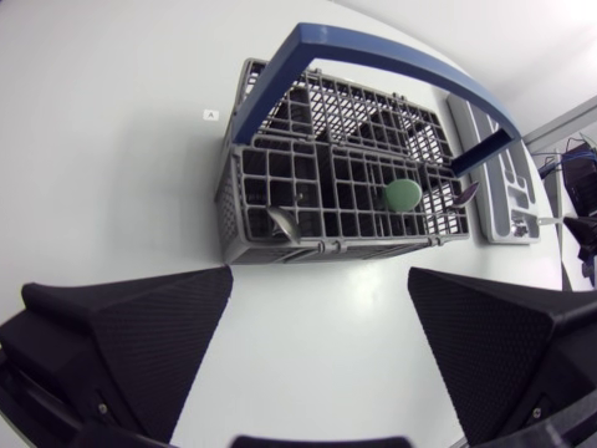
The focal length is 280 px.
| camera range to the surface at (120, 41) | 268 mm |
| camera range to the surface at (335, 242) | 180 mm |
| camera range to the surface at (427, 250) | 371 mm |
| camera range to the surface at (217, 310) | 104 mm |
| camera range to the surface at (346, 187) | 199 mm |
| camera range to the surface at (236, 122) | 163 mm |
